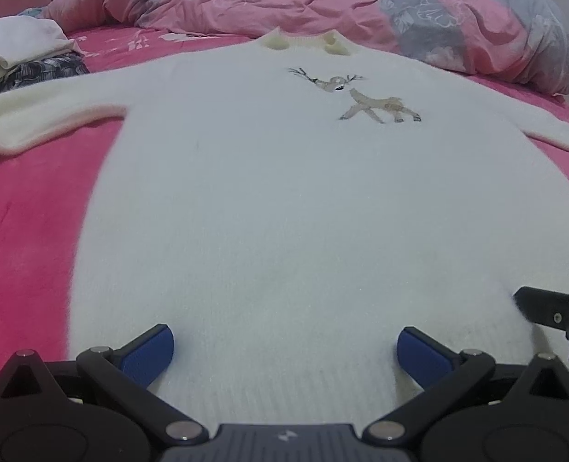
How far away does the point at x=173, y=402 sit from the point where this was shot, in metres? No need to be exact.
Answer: 0.12 metres
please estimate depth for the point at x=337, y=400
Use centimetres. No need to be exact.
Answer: 13 centimetres
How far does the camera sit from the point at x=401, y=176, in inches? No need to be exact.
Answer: 10 inches
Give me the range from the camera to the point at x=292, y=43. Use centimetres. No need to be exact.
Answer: 52 centimetres
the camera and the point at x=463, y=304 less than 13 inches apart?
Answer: yes
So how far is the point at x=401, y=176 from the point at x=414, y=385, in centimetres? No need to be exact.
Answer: 16 centimetres
